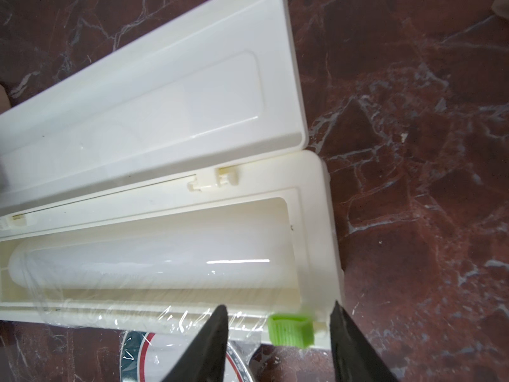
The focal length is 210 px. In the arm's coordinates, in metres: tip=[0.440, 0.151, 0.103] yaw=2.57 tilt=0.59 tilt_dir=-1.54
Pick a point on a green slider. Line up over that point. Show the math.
Green slider: at (289, 330)
Spot straight below the gripper: (317, 258)
Offset right in the image ≈ 0.004 m
Offset up in the image ≈ -0.009 m
Image right, in the arm's axes = (cos(yaw), sin(yaw)) = (cos(2.57), sin(2.57)) = (-0.841, 0.541)
Image up, in the arm's axes = (-sin(yaw), cos(yaw)) = (-0.541, -0.841)
Move = offset right × image right + offset up × image up = 0.004 × (-0.841, 0.541) + (-0.009) × (-0.541, -0.841) = (0.002, 0.010) m
New position = tip + move = (0.440, 0.151) + (0.002, 0.010) = (0.442, 0.161) m
Distance to move = √(0.002² + 0.010²) = 0.010 m
Lined up already (within 0.02 m)? 0.010 < 0.02, so yes
